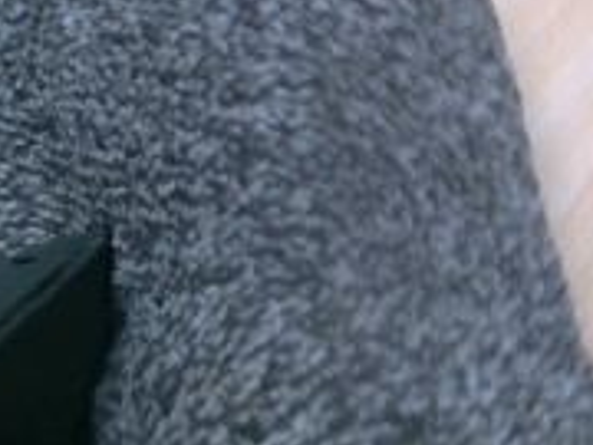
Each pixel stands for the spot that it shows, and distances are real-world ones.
Can you measure the spot at pixel 21,426 to the spot at pixel 301,57? -> 0.053 m
What's the depth to the spot at pixel 21,426? -> 0.072 m
i need the depth for the spot at pixel 452,18 -> 0.108 m
I'm checking: the spot at pixel 301,189 further than 0.2 m from the camera? -> no
Where along the depth axis is the spot at pixel 130,245, counting from the camera? -> 0.088 m
